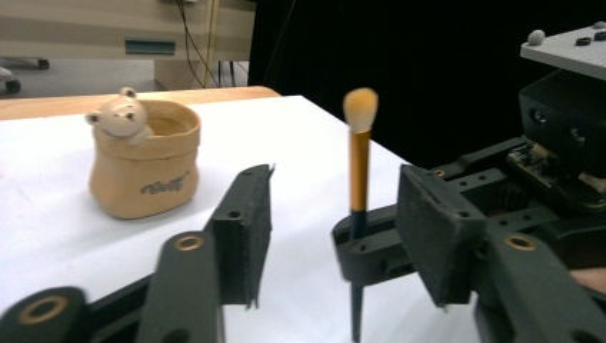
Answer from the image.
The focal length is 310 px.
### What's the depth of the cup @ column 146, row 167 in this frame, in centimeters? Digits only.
23.2

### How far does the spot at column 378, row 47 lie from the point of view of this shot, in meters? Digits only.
1.113

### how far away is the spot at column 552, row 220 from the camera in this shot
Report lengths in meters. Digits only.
0.128

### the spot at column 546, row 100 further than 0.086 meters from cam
Yes.

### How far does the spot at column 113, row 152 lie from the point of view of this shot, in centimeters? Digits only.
22.0

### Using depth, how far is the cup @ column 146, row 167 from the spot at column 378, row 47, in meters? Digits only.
1.059

